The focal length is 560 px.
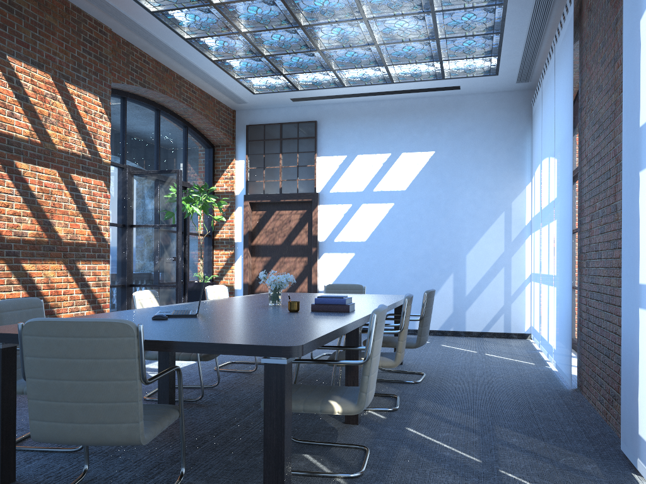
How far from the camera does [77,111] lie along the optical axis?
20.3ft

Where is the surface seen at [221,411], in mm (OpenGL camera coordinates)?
(-799, -1161, -4413)

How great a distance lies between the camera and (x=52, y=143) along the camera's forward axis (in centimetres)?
582

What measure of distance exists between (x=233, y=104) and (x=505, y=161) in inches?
188

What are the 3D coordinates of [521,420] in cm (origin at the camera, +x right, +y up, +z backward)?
(150, -118, -422)

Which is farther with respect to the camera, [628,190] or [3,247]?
[3,247]

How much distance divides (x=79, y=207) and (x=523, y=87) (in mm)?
6784

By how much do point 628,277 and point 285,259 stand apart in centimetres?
720

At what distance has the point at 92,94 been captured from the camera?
6.42 meters

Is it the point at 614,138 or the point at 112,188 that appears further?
the point at 112,188

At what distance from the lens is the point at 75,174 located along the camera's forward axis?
6155mm

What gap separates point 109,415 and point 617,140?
12.0ft

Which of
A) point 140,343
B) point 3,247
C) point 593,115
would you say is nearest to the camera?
point 140,343

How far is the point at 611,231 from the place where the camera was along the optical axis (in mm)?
4038

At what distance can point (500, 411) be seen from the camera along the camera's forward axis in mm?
4471

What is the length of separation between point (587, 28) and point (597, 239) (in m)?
1.97

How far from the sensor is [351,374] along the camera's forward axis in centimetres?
406

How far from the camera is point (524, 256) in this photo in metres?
8.96

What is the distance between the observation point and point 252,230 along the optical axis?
10.2m

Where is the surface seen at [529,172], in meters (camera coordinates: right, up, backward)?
(3.31, 1.46, -8.95)

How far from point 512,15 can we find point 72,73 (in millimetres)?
4931

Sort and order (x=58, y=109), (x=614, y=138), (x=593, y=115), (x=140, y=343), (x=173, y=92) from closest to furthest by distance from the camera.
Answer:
(x=140, y=343) → (x=614, y=138) → (x=593, y=115) → (x=58, y=109) → (x=173, y=92)
